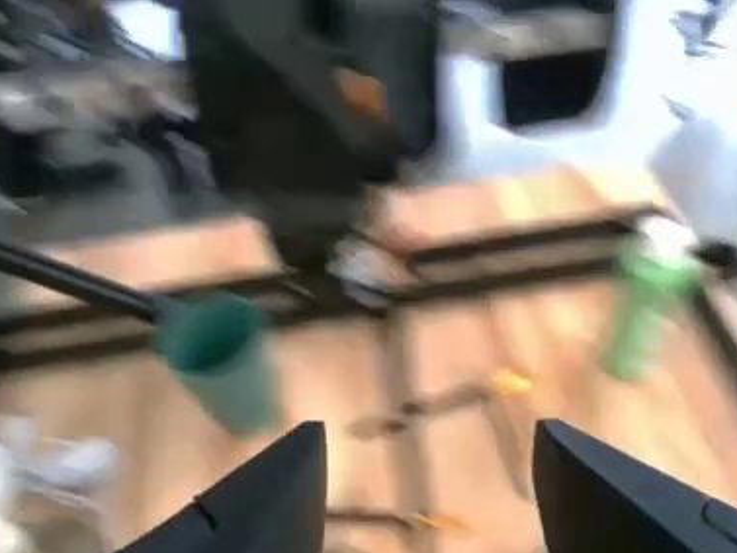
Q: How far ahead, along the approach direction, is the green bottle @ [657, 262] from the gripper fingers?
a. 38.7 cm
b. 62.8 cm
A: a
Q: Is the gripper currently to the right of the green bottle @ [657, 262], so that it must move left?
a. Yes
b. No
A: b
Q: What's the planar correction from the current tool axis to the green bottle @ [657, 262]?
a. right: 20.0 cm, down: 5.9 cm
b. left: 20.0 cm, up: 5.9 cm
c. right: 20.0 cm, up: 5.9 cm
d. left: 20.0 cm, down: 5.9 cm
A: a
